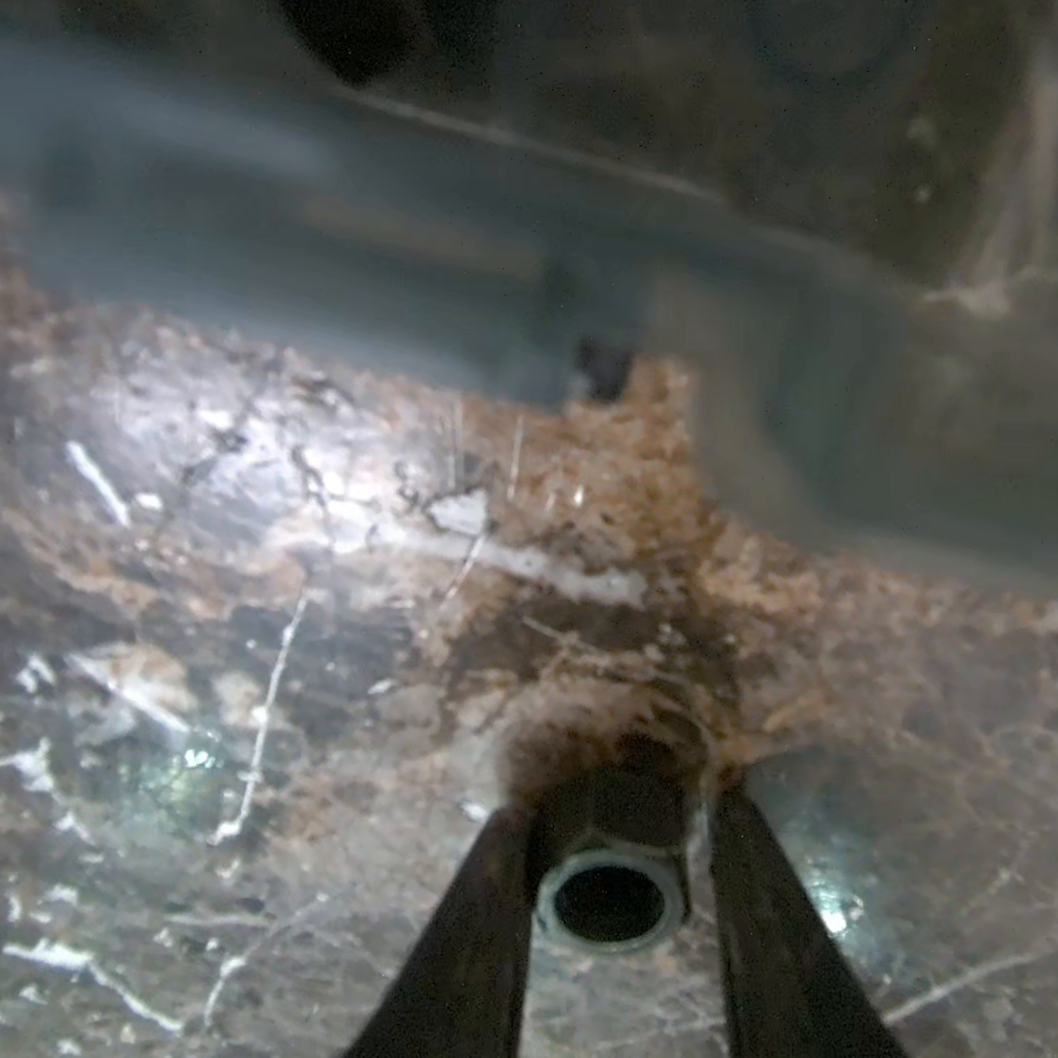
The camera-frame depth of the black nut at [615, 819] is 0.087m.
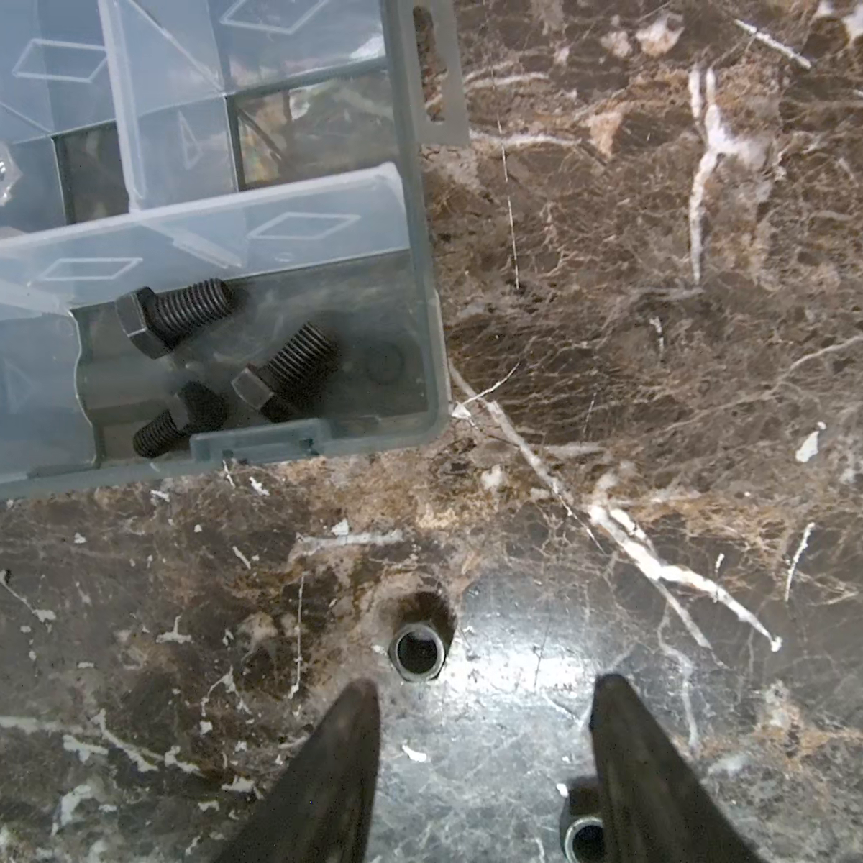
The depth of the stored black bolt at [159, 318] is 0.172m.
